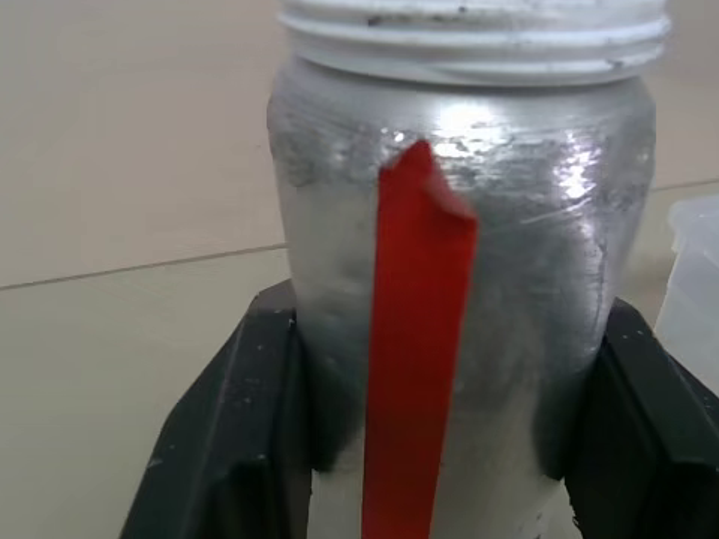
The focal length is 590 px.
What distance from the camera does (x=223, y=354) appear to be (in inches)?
2.80

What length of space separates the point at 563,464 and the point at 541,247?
3.6cm

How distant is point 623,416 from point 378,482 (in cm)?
2.9

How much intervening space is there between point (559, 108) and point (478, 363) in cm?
2.7

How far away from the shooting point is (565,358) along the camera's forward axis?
0.215 ft

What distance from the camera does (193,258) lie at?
0.22 meters

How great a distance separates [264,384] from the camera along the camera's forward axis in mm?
66

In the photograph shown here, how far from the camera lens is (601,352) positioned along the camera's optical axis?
0.07 m

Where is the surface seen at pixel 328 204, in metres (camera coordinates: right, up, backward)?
(-0.003, 0.007, -0.062)

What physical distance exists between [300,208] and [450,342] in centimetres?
2.1

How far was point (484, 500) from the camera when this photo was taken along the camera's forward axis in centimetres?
7.4

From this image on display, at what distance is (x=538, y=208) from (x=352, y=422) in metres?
0.03

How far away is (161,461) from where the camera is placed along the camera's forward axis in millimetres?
62

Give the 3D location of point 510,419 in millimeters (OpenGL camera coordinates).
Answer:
(17, -17, -67)

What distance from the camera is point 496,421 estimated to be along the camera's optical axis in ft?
0.22

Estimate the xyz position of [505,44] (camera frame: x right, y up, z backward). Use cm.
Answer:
(1.3, 2.1, -5.4)

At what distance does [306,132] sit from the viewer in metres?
0.06
